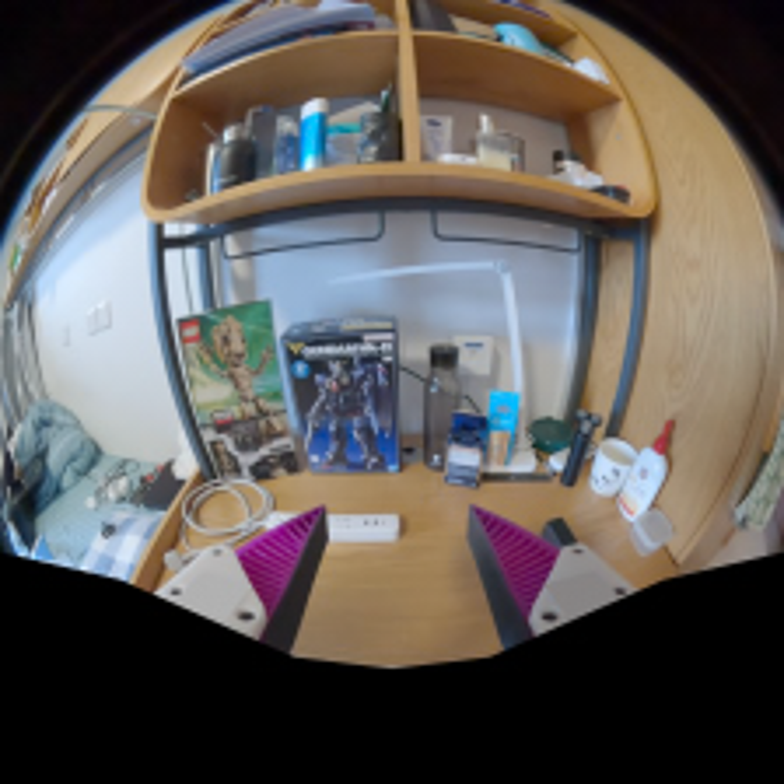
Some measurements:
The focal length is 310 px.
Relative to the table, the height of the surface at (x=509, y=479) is 0.000 metres.
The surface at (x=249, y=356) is 0.264 metres above the table.
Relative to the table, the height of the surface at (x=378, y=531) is 0.026 metres.
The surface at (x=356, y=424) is 0.126 metres above the table.
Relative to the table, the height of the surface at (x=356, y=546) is 0.000 metres.
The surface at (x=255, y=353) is 0.268 metres above the table.
